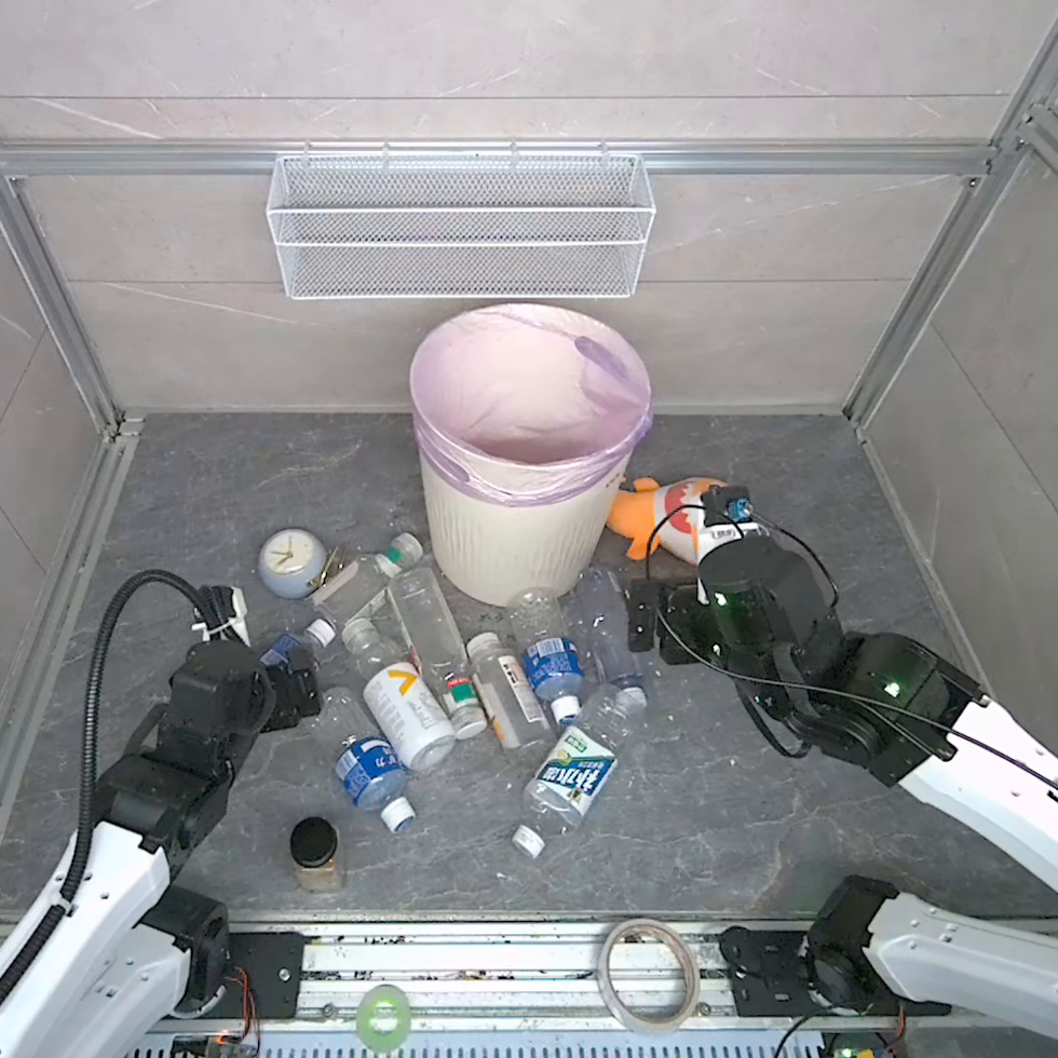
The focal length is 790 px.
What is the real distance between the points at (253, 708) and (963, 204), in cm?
101.7
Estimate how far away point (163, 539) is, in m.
1.08
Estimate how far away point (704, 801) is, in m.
0.86
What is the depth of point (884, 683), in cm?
48.7
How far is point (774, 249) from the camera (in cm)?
104.4
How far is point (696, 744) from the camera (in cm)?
90.6
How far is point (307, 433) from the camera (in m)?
1.21
